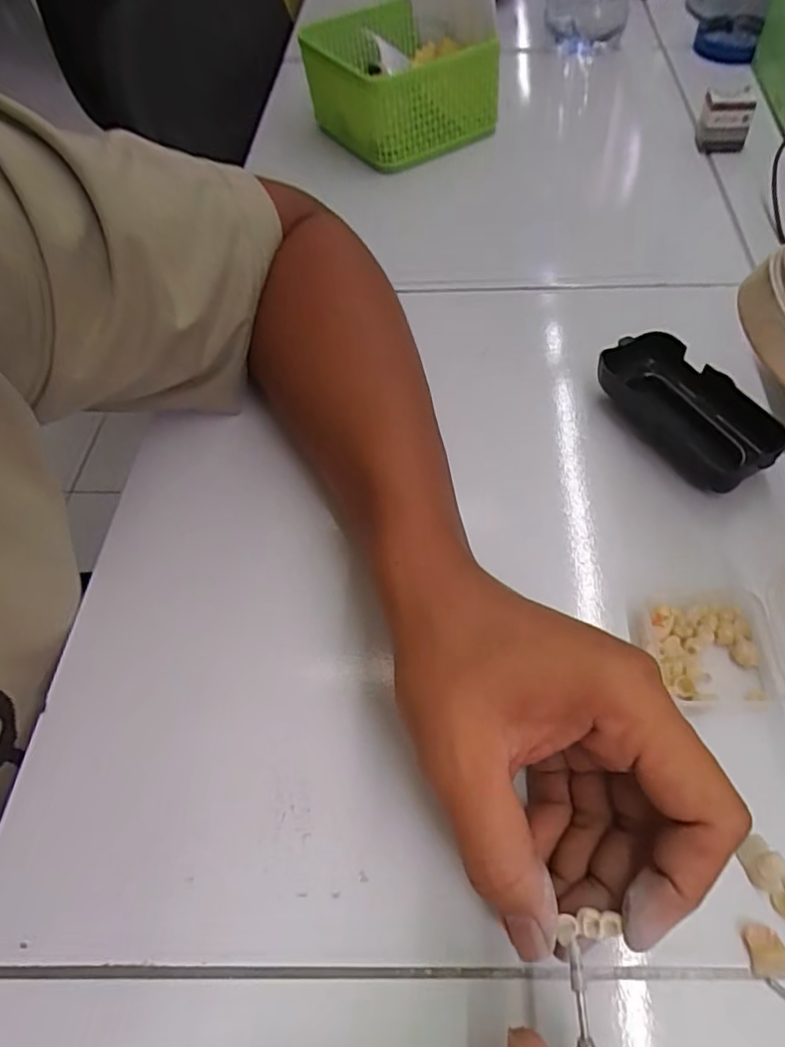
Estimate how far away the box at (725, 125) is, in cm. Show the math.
Edge pixels: (725, 93), (725, 153)
True size ~ 5.0 cm
Size in pixels = 153 - 93 = 60 px
Focal length ~ 560 px
Distance from the camera = focal length * true size / size in pixels = 560 * 5.0 / 60 = 46.7 cm
